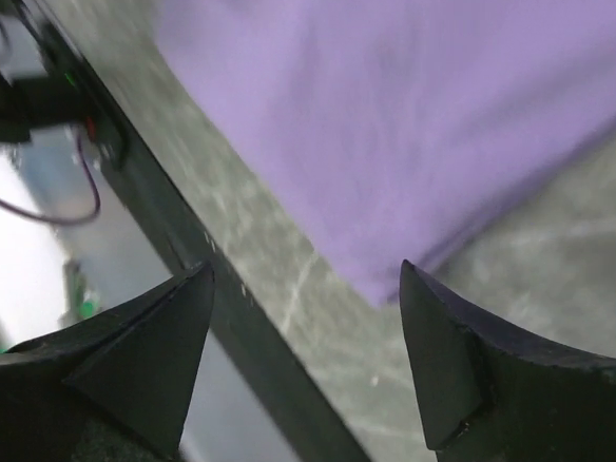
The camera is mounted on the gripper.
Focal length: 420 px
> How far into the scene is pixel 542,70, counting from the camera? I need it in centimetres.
13.7 cm
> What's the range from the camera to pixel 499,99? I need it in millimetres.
149 mm
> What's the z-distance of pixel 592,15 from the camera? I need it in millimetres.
124 mm
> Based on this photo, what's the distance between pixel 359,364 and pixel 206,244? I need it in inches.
7.6 in
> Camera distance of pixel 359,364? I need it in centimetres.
31.0 cm
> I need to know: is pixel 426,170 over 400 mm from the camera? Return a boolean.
False
